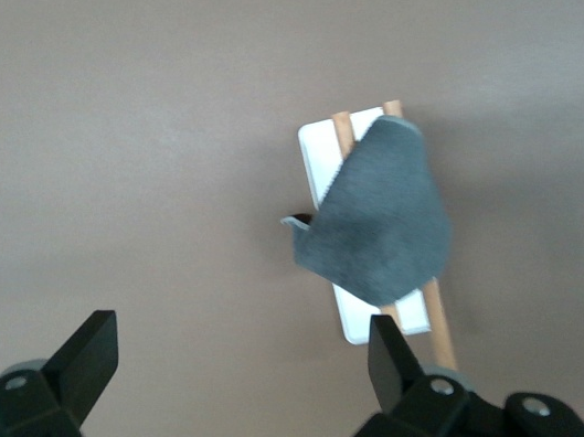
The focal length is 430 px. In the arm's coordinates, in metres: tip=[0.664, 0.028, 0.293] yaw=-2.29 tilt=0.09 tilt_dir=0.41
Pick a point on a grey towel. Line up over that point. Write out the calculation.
Grey towel: at (377, 237)
Going straight down, the gripper lands at: (283, 221)
Gap right in the picture ~ 0.075 m
Gap up in the picture ~ 0.008 m, ignoring height (the point only appears below the landing spot because of the viewpoint)
Picture right, in the arm's axes = (cos(yaw), sin(yaw)) = (cos(-2.29), sin(-2.29)) = (-0.659, -0.752)
Picture up, in the arm's axes = (-sin(yaw), cos(yaw)) = (0.752, -0.659)
Move = gap right * picture right + gap up * picture up = 0.075 * (-0.659, -0.752) + 0.008 * (0.752, -0.659) = (-0.043, -0.062) m
New position = tip + move = (0.664, 0.028) + (-0.043, -0.062) = (0.621, -0.034) m
Distance to move = sqrt((-0.043)**2 + (-0.062)**2) = 0.075 m
Lined up to begin with (within 0.02 m)? 0.075 >= 0.02, so no
